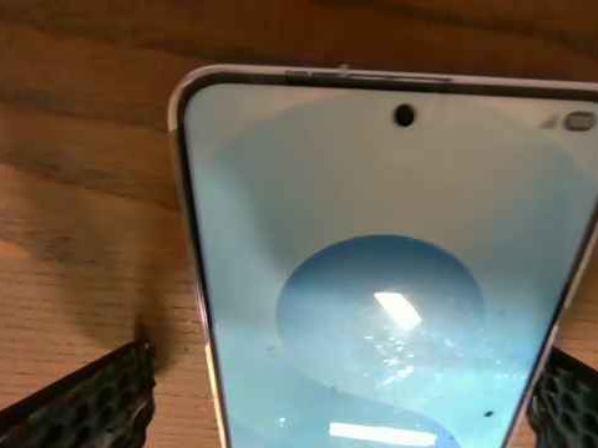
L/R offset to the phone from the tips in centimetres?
1.1 centimetres to the right
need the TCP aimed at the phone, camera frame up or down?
up
